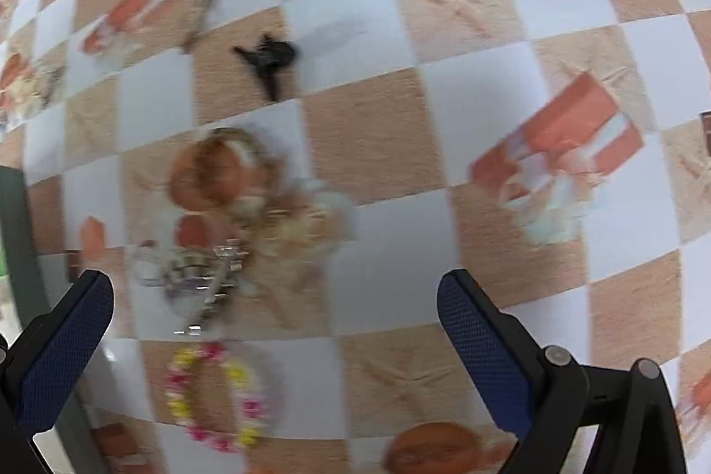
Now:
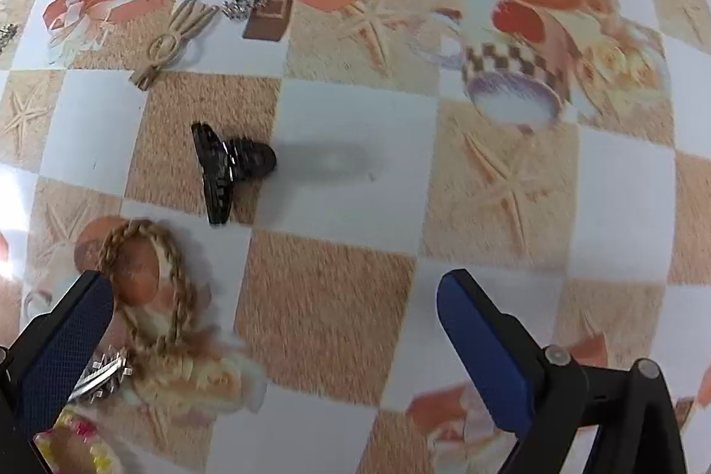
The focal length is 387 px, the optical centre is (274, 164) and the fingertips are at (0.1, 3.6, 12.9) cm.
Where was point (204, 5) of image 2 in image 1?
out of view
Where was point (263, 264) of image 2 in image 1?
[316, 117]
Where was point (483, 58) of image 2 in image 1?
out of view
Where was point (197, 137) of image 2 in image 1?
[238, 58]
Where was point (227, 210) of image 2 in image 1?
[277, 94]
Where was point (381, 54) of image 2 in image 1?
out of view
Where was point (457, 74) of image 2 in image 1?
out of view
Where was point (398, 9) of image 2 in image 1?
out of view
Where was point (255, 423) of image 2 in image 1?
[360, 251]
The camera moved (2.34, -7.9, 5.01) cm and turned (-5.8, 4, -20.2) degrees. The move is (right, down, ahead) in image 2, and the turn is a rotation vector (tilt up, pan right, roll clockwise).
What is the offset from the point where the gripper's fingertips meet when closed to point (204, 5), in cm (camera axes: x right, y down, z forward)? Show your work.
Same point in image 1: out of view, so can't triangulate
Depth ≈ 18.1 cm
Right of the camera ≈ -3.5 cm
Down from the camera ≈ -8.0 cm
From the fingertips = (right, down, depth) - fingertips = (-3.5, -8.0, 18.1) - (0.1, 3.6, 12.9) = (-3.6, -11.6, 5.2) cm
Between the fingers? no
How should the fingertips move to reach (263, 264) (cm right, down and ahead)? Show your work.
Same point in image 1: (316, 117)
Lens distortion: small
With the camera's turn undone = (316, 117) rotated by (5.8, -4, 20.2) degrees = (310, 91)
Disparity in y = 91 - 264 = -173 px
Pixels from centre = 91 - 164 = -73 px
Depth = (focal length · move down - pixels from centre · move ahead) / disparity = (387 · (-7.9) - (-73) · 5.01) / (-173) = (-3057.3 - (-365.73)) / (-173) = -2691.57 / (-173) = 15.6 cm
Right of the camera = (x - centre x) · depth / focal length = (263 - 274) · 15.6 / 387 = -0.4 cm
Down from the camera = (y - centre y) · depth / focal length = (264 - 164) · 15.6 / 387 = 4.0 cm
From the fingertips = (right, down, depth) - fingertips = (-0.4, 4.0, 15.6) - (0.1, 3.6, 12.9) = (-0.5, 0.4, 2.7) cm
Between the fingers? no
